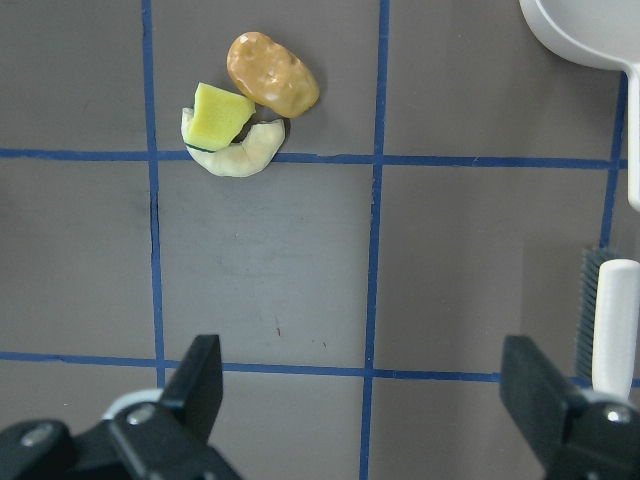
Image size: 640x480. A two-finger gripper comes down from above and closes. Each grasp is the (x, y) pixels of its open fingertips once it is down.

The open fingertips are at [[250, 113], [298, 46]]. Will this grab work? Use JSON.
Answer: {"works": true}

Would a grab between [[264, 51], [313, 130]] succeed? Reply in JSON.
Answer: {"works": false, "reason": "finger_hits_object"}

